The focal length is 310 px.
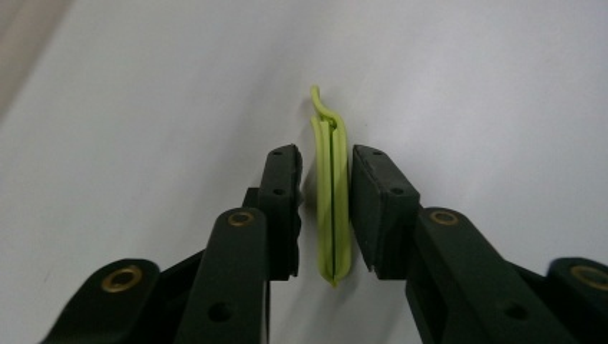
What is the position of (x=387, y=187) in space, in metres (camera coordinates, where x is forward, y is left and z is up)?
(0.074, -0.020, -0.004)

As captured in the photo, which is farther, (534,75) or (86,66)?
(86,66)

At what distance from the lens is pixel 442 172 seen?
111 mm

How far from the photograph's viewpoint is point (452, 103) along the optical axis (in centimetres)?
11.4

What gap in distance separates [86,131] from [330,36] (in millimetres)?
108

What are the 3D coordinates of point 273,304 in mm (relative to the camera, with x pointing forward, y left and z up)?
(111, 11, -47)

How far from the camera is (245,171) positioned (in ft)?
0.391

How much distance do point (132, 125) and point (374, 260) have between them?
0.360 feet

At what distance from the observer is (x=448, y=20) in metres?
0.119

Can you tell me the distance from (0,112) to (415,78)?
0.578ft

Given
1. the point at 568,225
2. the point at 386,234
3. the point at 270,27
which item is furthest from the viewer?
the point at 270,27

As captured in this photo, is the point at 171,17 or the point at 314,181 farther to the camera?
the point at 171,17

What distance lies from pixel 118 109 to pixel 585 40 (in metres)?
0.181

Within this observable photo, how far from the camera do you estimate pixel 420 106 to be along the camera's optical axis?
0.115 metres

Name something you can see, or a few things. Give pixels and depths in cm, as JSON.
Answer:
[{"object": "thin lime-green plastic clip", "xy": [330, 199], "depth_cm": 9.6}]

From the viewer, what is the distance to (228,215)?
0.069m

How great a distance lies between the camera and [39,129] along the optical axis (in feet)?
0.434

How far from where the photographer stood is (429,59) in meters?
0.117
